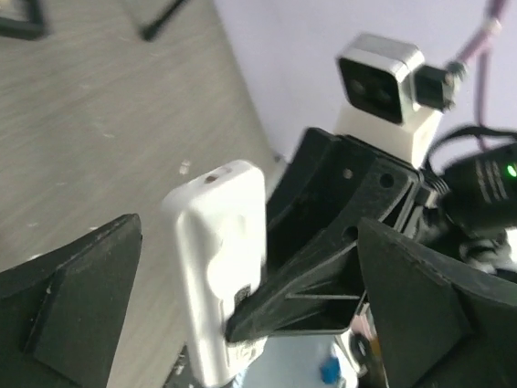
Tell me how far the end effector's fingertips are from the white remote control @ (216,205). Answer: About 1.7 centimetres.
